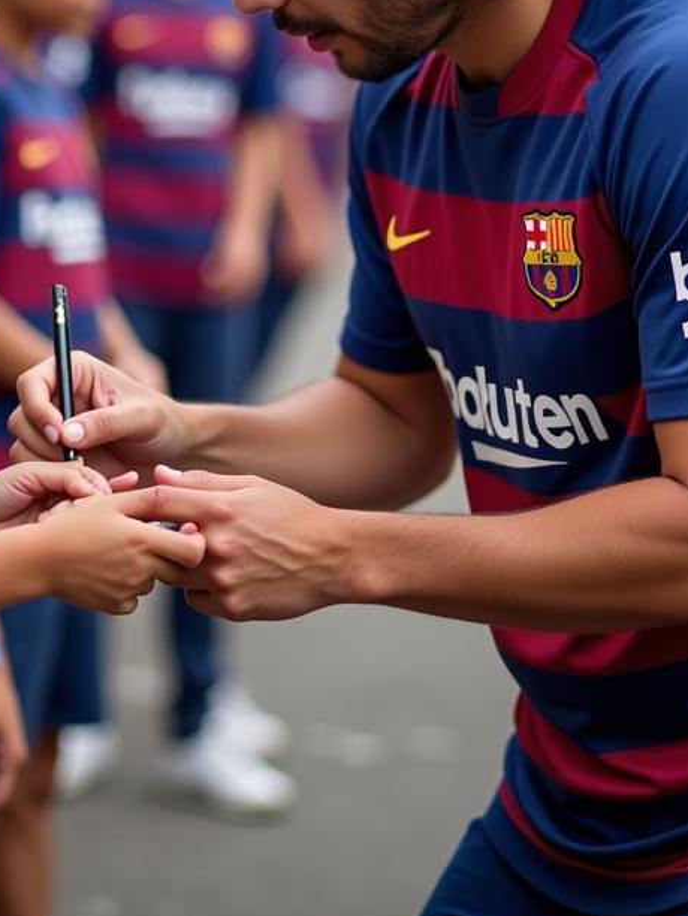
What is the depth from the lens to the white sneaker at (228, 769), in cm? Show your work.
Edges: (174, 743), (277, 814)
True size parallel to the image plane ≈ 32.6 cm
Size in the image = √((277 - 174)² + (814 - 743)²) = 125 px
Focal length ≈ 2050 px
Depth = focal length × true size / size in the image = 2050 × 32.6 / 125 = 534.6 cm
